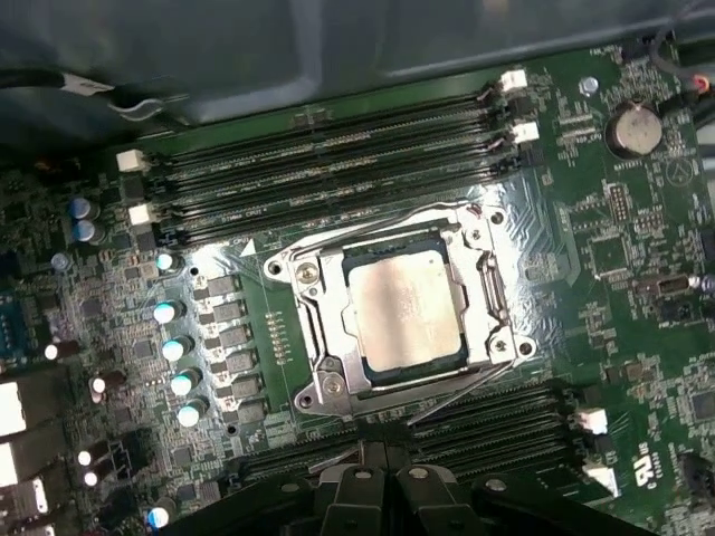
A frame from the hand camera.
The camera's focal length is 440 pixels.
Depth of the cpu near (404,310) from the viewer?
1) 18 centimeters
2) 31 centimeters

1) 18 centimeters

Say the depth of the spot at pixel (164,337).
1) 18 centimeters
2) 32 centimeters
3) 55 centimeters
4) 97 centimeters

1) 18 centimeters

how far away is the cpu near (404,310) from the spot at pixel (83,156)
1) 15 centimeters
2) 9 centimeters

1) 15 centimeters

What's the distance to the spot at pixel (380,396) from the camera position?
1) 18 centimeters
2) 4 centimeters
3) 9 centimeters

1) 18 centimeters

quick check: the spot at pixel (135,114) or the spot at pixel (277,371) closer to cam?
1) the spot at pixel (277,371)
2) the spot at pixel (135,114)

2) the spot at pixel (135,114)

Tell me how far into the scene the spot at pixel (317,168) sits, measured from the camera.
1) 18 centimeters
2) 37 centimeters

1) 18 centimeters

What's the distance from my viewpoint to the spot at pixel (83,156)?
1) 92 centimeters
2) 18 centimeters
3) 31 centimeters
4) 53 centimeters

2) 18 centimeters

